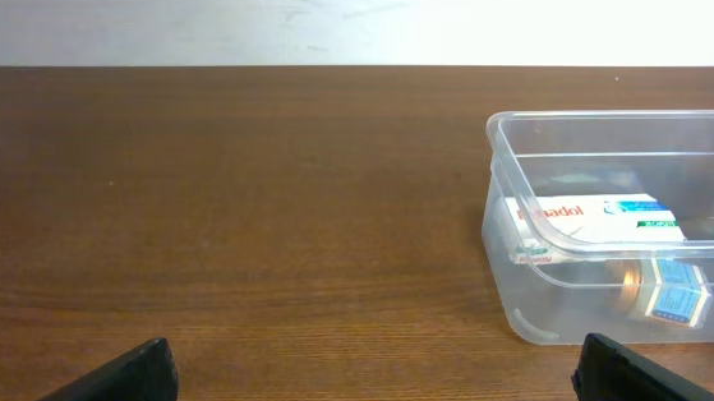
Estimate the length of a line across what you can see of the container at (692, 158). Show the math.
Actual span ≈ 15.7 cm
Edges: (635, 111), (635, 341)
Span in the image = 341 - 111 = 230 px
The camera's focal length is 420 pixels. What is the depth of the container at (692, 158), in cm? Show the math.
Distance = focal length × actual span / span in the image = 420 × 15.7 / 230 = 28.7 cm
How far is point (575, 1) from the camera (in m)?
0.557
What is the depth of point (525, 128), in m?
0.288
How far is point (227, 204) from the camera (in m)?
0.357
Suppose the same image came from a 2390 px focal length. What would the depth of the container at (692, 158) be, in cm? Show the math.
Distance = focal length × actual span / span in the image = 2390 × 15.7 / 230 = 163.1 cm
